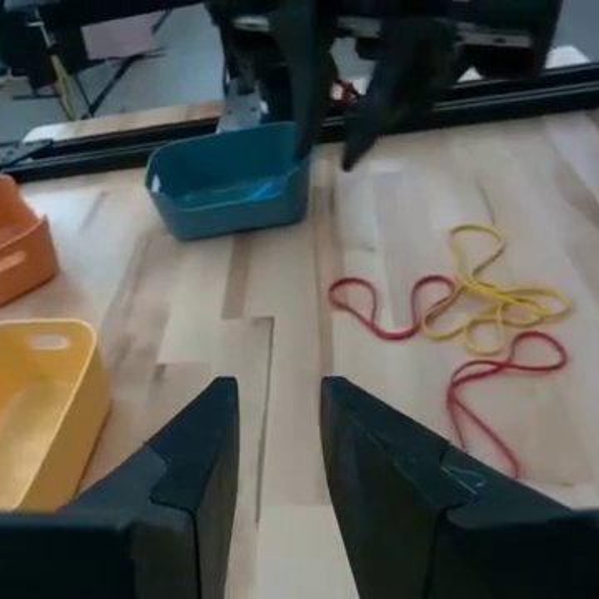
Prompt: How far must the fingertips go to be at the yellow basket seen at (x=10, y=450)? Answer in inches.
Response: 12.2 inches.

